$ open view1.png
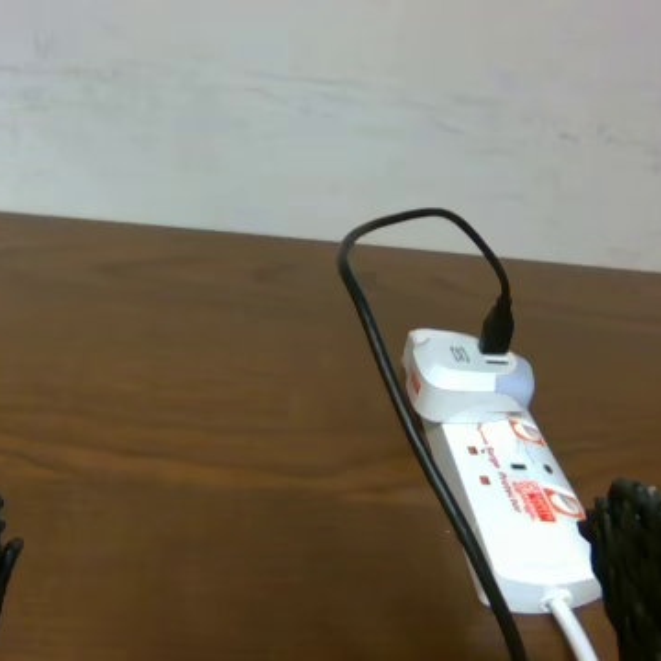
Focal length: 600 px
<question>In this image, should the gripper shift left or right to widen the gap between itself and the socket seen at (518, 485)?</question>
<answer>left</answer>
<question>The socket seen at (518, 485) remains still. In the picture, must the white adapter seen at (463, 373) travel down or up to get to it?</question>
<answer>down</answer>
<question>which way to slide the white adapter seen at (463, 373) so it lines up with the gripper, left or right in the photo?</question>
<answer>left</answer>
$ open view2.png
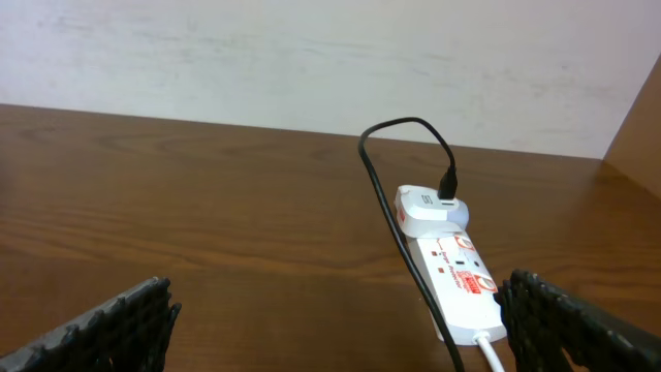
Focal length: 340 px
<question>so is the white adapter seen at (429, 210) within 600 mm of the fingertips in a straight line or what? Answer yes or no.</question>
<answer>yes</answer>
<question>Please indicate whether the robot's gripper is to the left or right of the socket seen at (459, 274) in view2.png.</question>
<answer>left</answer>
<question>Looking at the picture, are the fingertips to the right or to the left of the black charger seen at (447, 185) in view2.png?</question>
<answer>left</answer>
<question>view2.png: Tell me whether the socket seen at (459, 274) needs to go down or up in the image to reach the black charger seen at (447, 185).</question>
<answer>up</answer>
